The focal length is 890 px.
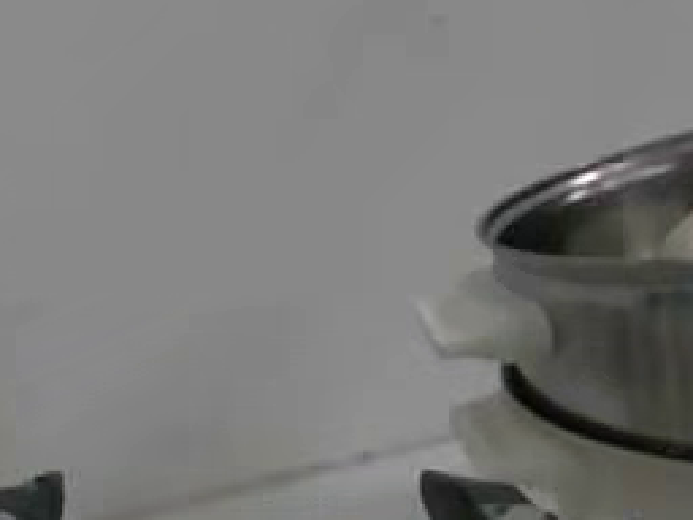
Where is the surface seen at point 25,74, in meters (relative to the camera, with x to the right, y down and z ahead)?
(-0.244, -0.142, 0.650)

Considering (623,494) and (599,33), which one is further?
(599,33)

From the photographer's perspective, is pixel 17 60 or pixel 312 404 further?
pixel 312 404

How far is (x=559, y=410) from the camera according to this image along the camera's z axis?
38.2 centimetres

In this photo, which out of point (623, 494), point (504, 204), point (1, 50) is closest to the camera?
point (623, 494)

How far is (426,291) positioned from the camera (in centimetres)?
71.9

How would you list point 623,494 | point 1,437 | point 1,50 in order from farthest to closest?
point 1,437 → point 1,50 → point 623,494

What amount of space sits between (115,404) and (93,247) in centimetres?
13.0

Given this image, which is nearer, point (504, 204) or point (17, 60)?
point (504, 204)

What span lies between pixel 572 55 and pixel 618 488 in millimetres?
422

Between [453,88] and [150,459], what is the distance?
37.8 centimetres

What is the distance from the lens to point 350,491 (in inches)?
27.01

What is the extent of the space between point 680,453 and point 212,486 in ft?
1.54

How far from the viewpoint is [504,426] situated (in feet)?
1.35

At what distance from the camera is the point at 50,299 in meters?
0.68

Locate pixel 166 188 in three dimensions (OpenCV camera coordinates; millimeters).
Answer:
(-141, -56, 679)

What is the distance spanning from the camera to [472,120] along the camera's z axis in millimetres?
700

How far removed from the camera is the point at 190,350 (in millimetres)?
704

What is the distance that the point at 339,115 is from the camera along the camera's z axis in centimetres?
68.7

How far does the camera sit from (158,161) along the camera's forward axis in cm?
67.4

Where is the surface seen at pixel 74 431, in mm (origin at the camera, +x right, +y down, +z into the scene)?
(-224, 141, 703)

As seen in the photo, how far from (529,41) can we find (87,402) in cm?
44.0

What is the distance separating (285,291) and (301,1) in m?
0.22
